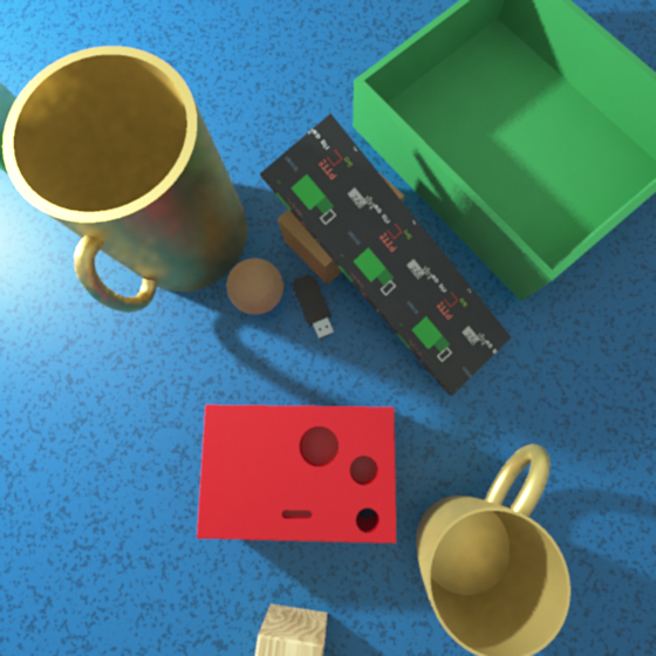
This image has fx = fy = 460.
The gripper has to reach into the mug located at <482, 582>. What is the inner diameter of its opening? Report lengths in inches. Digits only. 3
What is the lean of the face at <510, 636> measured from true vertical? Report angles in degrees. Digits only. 3
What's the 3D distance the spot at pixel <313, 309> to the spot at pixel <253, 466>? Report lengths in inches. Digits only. 5
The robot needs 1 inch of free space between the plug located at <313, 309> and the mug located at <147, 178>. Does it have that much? Yes
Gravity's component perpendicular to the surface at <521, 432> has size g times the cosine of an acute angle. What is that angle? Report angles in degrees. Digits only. 0
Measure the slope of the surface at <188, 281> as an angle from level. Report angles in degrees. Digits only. 89
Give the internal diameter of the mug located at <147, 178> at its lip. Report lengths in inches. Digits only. 4
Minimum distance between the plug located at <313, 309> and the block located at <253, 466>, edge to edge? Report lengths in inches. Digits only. 2
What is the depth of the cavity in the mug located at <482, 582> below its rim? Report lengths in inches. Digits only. 3
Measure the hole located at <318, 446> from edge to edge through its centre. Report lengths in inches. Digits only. 1
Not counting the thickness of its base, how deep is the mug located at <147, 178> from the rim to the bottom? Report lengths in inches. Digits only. 5
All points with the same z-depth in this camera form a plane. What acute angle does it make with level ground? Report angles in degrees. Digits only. 12
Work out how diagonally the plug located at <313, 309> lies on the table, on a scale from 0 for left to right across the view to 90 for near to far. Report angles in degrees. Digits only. 67
